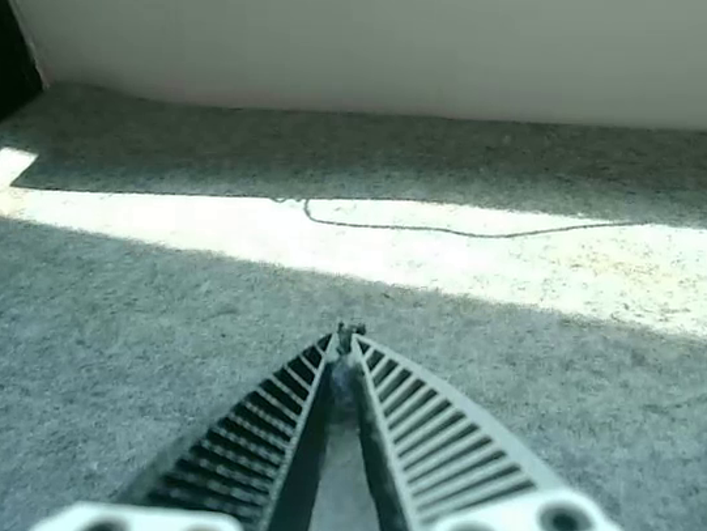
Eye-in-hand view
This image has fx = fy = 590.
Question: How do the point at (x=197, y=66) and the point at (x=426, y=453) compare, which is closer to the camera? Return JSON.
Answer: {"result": "point at (x=426, y=453)"}

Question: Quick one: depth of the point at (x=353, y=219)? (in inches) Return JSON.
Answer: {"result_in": 14.3}

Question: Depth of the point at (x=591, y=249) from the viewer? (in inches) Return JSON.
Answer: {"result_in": 12.7}

